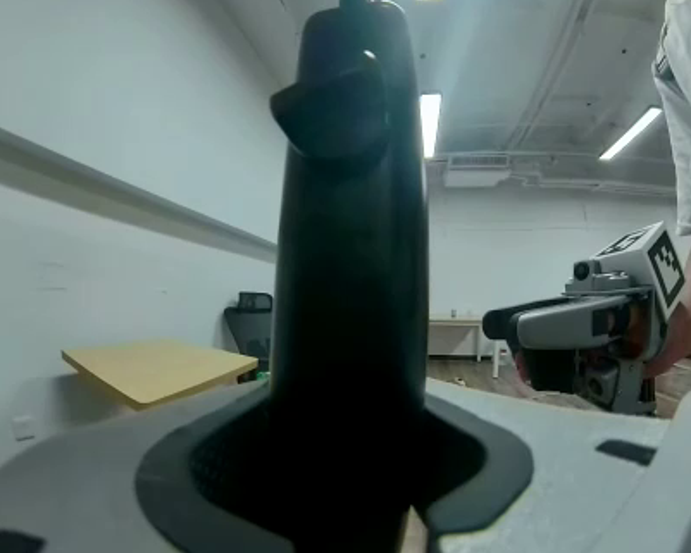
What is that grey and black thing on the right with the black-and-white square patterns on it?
It looks like a hand-held gripper with a camera and printed markers.
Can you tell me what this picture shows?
A tall, glossy black object stands up close in the middle of a white-walled room, with some furniture and a hand-held device around it.
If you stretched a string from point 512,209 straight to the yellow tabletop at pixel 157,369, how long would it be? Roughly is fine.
Straight line: 544 cm.
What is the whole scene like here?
It is an indoor room with white walls and bright strip lights on the ceiling. A tall dark object fills the middle of the view, with a yellow-topped table to the left and a person holding a piece of equipment on the right. More furniture can be seen toward the back.
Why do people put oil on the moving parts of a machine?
Oil reduces friction, so the parts move smoothly and wear out more slowly.
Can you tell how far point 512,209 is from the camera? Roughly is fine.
Roughly 434 cm from the viewpoint.
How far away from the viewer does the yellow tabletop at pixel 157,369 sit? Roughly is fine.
87 cm or so.
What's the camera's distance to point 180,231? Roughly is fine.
Roughly 145 cm from the viewpoint.
